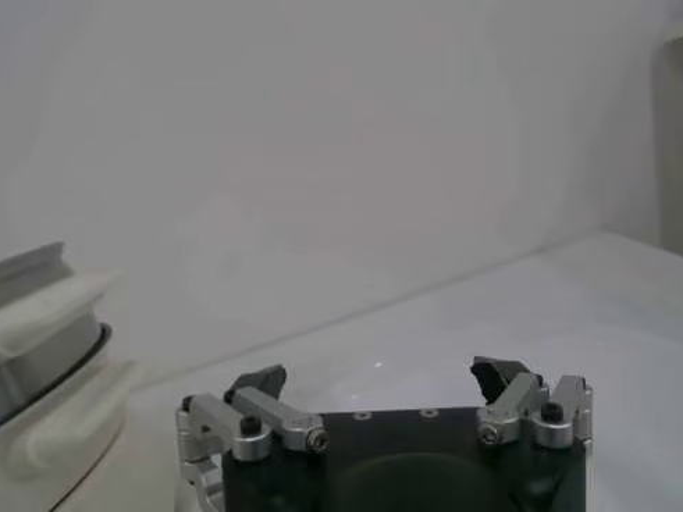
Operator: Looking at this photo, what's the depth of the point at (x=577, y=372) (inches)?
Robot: 13.4 inches
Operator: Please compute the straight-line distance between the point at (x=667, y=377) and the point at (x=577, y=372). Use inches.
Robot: 2.3 inches
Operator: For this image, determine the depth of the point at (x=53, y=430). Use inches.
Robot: 9.3 inches
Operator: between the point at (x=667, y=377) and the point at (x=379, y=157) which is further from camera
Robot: The point at (x=379, y=157)
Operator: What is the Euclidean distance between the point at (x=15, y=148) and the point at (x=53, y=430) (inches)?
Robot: 17.9 inches
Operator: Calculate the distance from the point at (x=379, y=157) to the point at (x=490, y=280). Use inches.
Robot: 8.1 inches
